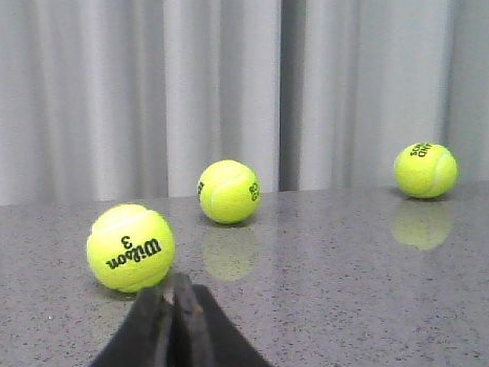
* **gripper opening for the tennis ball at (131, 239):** 6.5cm
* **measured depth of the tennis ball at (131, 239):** 37.5cm
